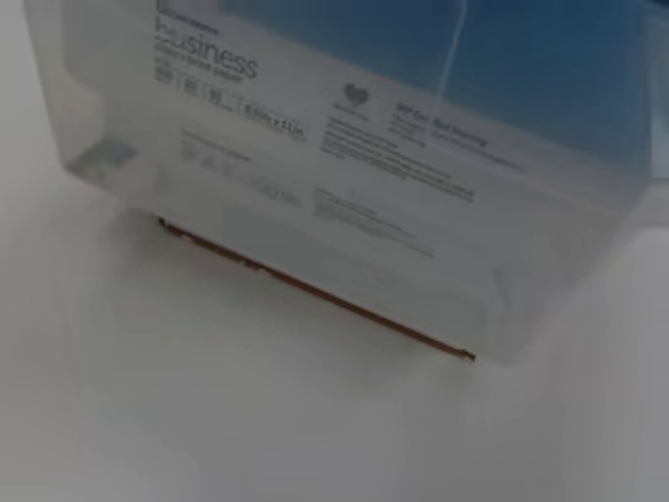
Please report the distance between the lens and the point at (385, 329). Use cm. 33.9 centimeters
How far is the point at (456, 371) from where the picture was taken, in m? 0.328 meters
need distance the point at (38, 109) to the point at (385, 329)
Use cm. 24.0 centimeters
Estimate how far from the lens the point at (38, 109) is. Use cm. 37.7 centimeters
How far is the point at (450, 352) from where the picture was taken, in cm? 33.4 centimeters
